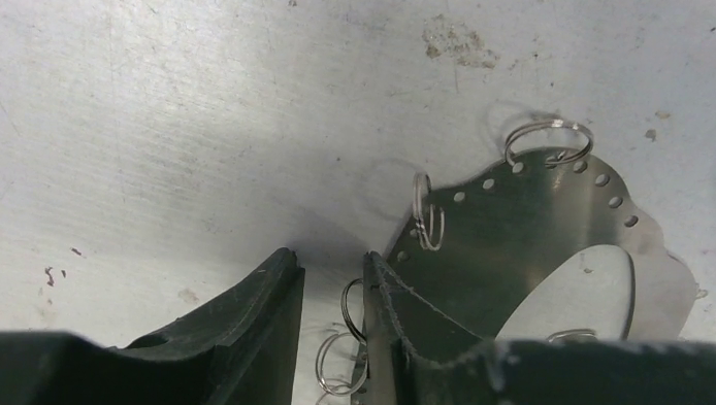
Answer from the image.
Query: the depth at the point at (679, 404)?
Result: about 3.1 cm
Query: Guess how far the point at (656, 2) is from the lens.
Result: about 11.7 cm
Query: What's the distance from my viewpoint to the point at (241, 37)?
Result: about 11.8 cm
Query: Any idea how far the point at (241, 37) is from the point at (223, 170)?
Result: about 4.0 cm
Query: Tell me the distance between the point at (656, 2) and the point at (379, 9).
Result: about 7.2 cm
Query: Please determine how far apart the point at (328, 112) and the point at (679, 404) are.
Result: about 10.9 cm
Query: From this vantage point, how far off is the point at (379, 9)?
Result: about 11.6 cm
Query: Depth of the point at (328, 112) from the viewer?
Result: about 12.8 cm
